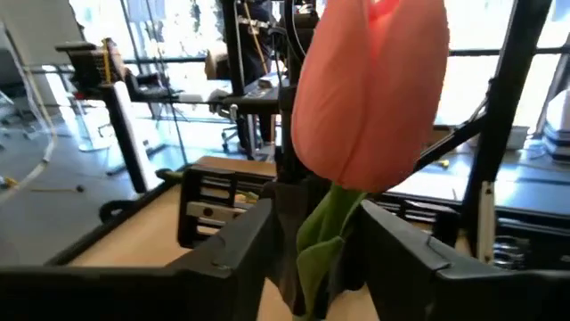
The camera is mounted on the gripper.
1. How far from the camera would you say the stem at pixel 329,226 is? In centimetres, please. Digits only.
10.5
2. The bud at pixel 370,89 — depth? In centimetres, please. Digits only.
8.6
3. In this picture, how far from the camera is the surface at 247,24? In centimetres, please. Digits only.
108.2
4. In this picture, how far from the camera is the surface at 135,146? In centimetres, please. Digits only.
216.7
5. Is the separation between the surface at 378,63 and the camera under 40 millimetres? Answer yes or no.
No.
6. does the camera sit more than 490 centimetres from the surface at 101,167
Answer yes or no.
No.
